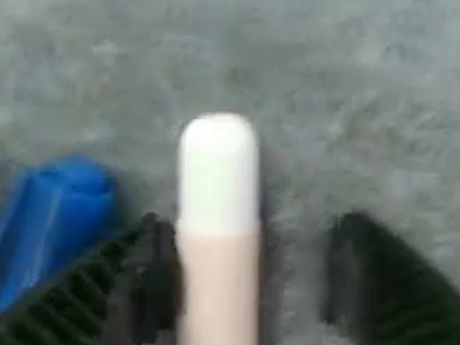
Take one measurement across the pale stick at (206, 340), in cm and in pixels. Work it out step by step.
Actual size ≈ 1.2 cm
Edges: (176, 339), (257, 342)
Size in the image = √((257 - 176)² + (342 - 339)²) = 81 px
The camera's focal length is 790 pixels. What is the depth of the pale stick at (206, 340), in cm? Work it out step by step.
Depth = focal length · actual size / size in the image = 790 · 1.2 / 81 = 11.7 cm
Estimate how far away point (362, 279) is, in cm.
10.4
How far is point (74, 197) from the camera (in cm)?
10.9
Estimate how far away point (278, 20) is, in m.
0.11
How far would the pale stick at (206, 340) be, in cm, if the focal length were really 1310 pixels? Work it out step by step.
Depth = focal length · actual size / size in the image = 1310 · 1.2 / 81 = 19.4 cm
